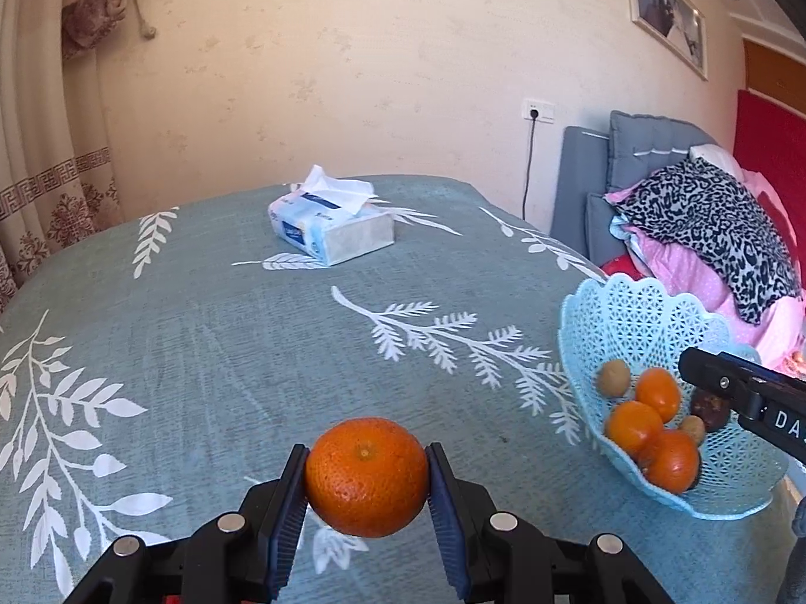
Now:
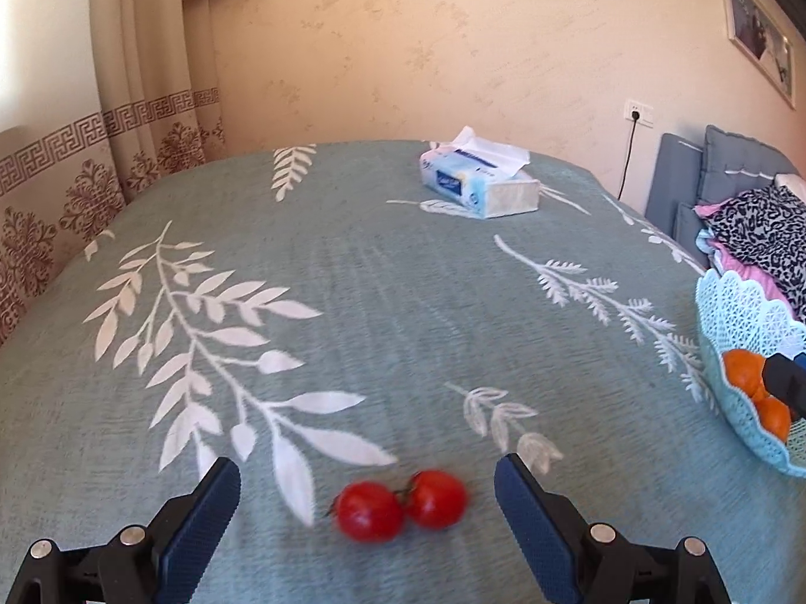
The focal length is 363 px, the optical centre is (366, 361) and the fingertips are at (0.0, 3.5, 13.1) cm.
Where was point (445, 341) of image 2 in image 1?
[253, 428]
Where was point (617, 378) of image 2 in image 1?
[455, 439]
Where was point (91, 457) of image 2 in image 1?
out of view
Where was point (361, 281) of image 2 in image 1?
[186, 368]
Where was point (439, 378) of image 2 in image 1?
[240, 471]
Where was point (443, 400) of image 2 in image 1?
[240, 496]
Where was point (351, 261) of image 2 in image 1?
[181, 344]
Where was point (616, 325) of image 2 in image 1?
[464, 370]
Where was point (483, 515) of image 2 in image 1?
out of view
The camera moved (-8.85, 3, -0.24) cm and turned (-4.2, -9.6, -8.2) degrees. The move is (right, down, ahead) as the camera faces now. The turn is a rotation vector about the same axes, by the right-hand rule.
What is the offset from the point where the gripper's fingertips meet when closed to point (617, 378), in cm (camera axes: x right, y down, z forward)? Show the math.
Match in image 1: (455, 439)
Lens distortion: too large to triangulate
Estimated depth ≈ 20.2 cm
Right of the camera ≈ 16.8 cm
Down from the camera ≈ 1.1 cm
Offset = (right, down, depth) − fingertips = (16.8, 1.1, 20.2) − (0.0, 3.5, 13.1) = (16.8, -2.4, 7.1) cm
Between the fingers? no
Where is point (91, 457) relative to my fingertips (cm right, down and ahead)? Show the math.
Match in image 1: out of view, so can't triangulate
Estimated depth ≈ 16.4 cm
Right of the camera ≈ -16.3 cm
Down from the camera ≈ 5.7 cm
Offset = (right, down, depth) − fingertips = (-16.3, 5.7, 16.4) − (0.0, 3.5, 13.1) = (-16.3, 2.2, 3.3) cm
Between the fingers? no
